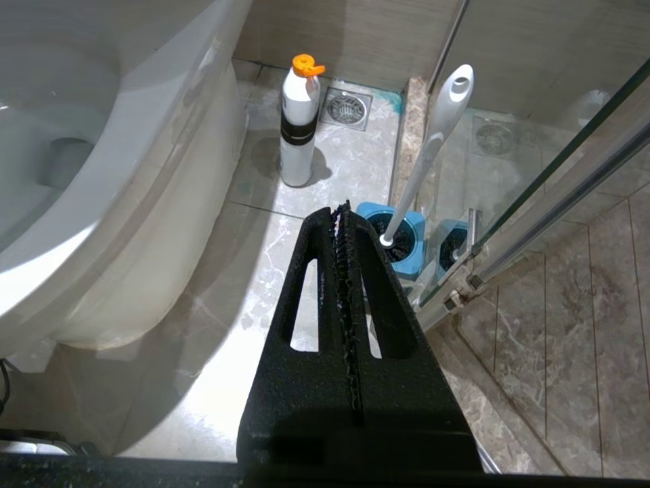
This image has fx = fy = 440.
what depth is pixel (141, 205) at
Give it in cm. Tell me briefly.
Roughly 38.7 centimetres.
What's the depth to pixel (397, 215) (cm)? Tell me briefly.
54.9 centimetres from the camera.
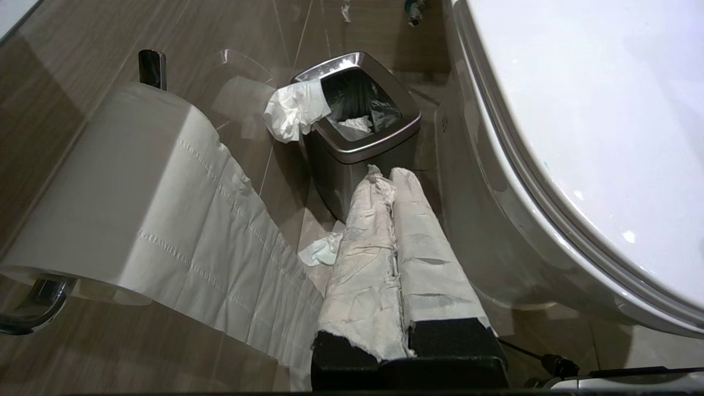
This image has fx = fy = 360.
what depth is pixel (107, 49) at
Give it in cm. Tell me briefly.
Roughly 24.1 centimetres.
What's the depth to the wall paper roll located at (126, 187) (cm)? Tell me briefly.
16.4 centimetres from the camera.
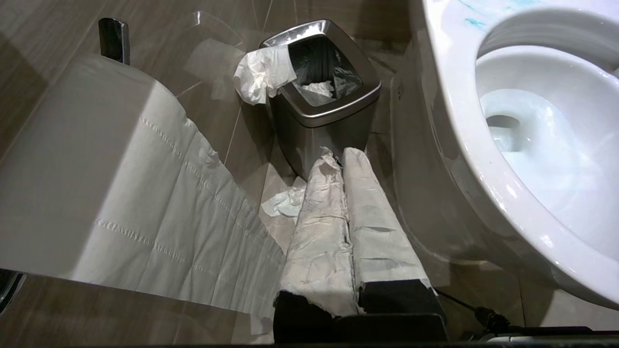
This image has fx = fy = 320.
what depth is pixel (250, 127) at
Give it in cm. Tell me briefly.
Roughly 63.7 centimetres.
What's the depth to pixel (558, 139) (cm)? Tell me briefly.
53.4 centimetres from the camera.
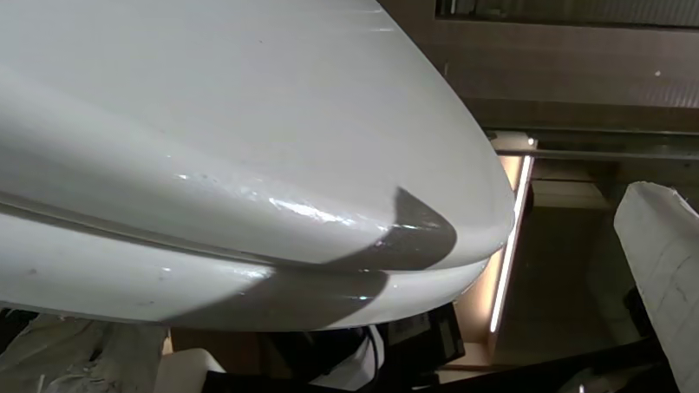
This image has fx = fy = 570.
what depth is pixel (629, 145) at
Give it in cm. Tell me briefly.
Roughly 120.6 centimetres.
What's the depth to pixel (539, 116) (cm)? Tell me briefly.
120.0 centimetres from the camera.
